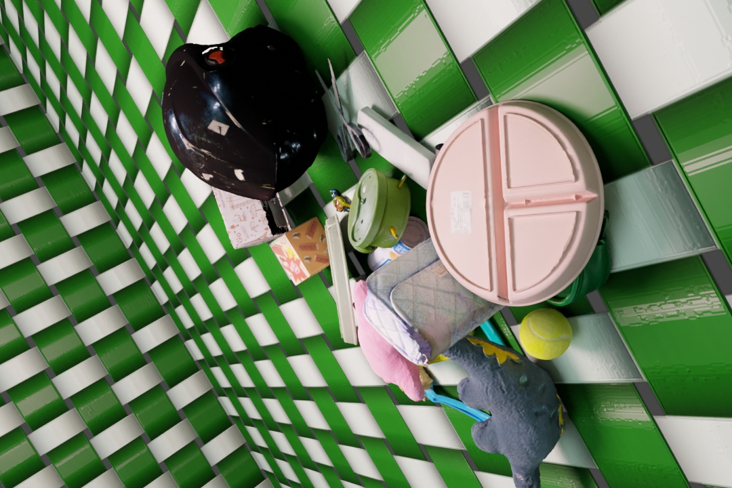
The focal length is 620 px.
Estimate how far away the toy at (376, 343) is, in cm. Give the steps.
Opposite edges: (352, 289), (422, 401)
Real span parallel to the image plane ≈ 20.8 cm
Span in the image = sqrt((422 - 352)^2 + (401 - 289)^2) = 132 px
Depth = focal length * real span / span in the image = 620 * 20.8 / 132 = 97.7 cm
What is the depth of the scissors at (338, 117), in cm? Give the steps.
Opposite edges: (326, 59), (371, 156)
Real span parallel to the image plane ≈ 15.9 cm
Span in the image = sqrt((371 - 326)^2 + (156 - 59)^2) = 107 px
Depth = focal length * real span / span in the image = 620 * 15.9 / 107 = 92.1 cm
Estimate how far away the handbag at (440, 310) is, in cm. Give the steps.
Opposite edges: (365, 280), (501, 308)
Real span parallel to the image plane ≈ 17.7 cm
Span in the image = sqrt((501 - 365)^2 + (308 - 280)^2) = 139 px
Depth = focal length * real span / span in the image = 620 * 17.7 / 139 = 78.9 cm
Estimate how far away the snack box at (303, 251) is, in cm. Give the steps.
Opposite edges: (276, 257), (324, 229)
Real span parallel to the image plane ≈ 10.9 cm
Span in the image = sqrt((324 - 276)^2 + (257 - 229)^2) = 56 px
Depth = focal length * real span / span in the image = 620 * 10.9 / 56 = 120.7 cm
